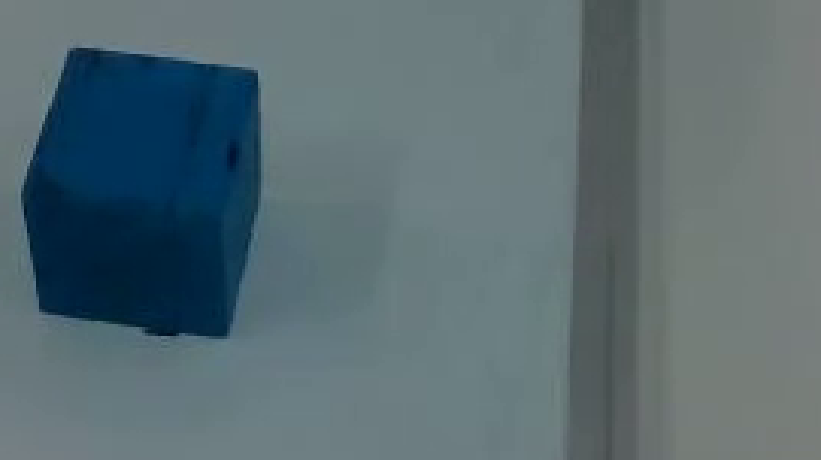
Estimate depth: the blue cube.
[A] 17 inches [B] 30 inches
Answer: [A] 17 inches
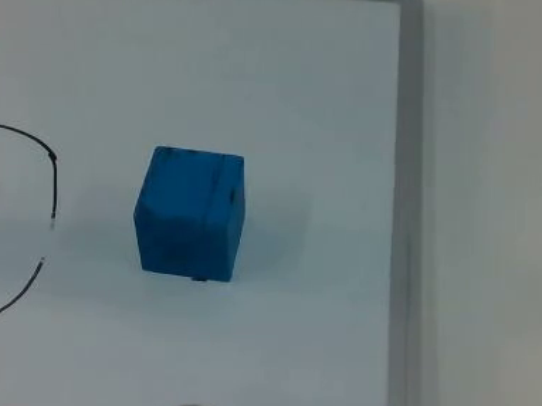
Estimate depth: the blue cube.
[A] 28 inches [B] 17 inches
Answer: [B] 17 inches
